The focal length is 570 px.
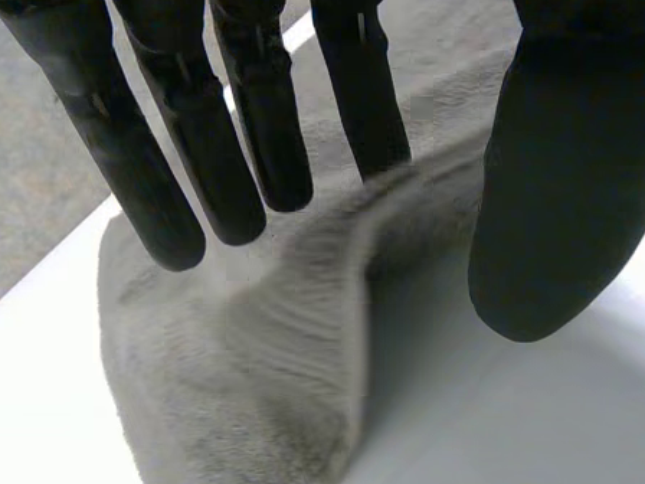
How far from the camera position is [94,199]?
605mm

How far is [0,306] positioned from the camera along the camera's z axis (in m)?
0.556

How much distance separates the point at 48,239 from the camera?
1.955 feet

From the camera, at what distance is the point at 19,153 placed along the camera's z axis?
0.567m

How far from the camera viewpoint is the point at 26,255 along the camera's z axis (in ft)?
1.936

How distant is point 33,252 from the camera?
0.593 metres

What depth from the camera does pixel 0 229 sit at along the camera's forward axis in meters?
0.575

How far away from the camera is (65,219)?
59.7 centimetres

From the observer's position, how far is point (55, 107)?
571mm
